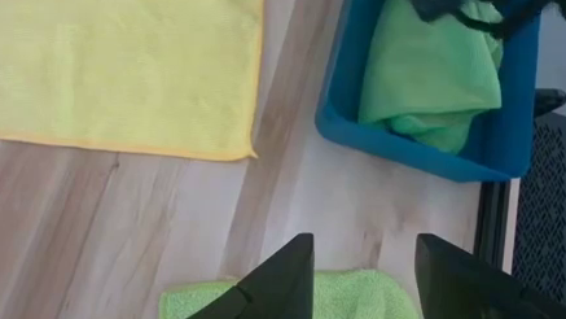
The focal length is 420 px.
> Measured from the camera, is the spot at pixel 11,231 farther than the spot at pixel 457,5?
yes
> Is the spot at pixel 285,48 in excess of 90 centimeters from the lens?
no
> Now find how far the spot at pixel 106,136 is from the spot at pixel 11,231. [centimeters]
9.1 centimeters
> What's the straight distance from the spot at pixel 272,162 over to the spot at pixel 285,48, in centimeters?
10.8 centimeters
> Which is further into the scene, the spot at pixel 42,307 or the spot at pixel 272,162?
the spot at pixel 272,162
